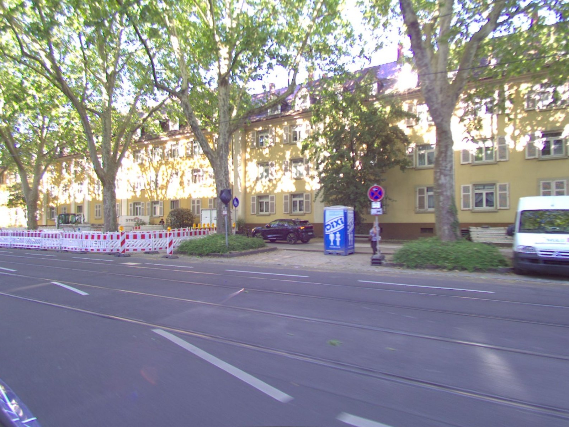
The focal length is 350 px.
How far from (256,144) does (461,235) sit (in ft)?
72.1

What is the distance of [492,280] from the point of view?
9.61 m

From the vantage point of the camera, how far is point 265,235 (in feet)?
76.5

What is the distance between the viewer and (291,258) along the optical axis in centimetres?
1594

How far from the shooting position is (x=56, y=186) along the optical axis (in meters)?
48.6

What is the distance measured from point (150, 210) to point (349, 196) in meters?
24.5

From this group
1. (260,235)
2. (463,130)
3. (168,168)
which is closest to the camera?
(463,130)

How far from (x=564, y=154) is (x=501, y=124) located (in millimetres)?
3759

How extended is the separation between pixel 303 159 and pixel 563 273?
2107 cm

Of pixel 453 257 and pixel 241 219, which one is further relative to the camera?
pixel 241 219

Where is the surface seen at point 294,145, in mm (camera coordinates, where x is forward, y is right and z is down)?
(29858, 860, -5565)

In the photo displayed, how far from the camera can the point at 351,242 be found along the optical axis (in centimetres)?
1701

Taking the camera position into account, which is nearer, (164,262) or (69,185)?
(164,262)

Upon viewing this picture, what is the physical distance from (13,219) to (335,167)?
5505 cm

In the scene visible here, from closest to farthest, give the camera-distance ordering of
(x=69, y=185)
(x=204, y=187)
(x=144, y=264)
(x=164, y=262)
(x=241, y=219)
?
1. (x=144, y=264)
2. (x=164, y=262)
3. (x=241, y=219)
4. (x=204, y=187)
5. (x=69, y=185)

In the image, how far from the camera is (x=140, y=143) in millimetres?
38630

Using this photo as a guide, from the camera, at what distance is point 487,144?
22767 mm

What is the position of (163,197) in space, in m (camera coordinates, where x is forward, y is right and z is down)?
(37.30, -12.72, -1.66)

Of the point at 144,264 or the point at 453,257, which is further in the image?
the point at 144,264

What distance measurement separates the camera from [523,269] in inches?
410

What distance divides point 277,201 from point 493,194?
15.9 meters

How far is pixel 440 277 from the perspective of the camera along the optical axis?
32.4 ft

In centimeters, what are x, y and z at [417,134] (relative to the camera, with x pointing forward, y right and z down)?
(2477, 924, -534)
